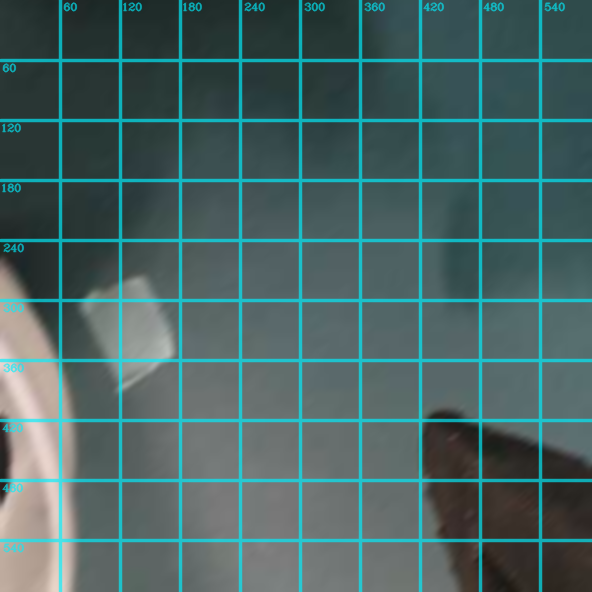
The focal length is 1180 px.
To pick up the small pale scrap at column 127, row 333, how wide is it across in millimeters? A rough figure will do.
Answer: About 13 mm
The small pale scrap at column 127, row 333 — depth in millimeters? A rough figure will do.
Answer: About 192 mm
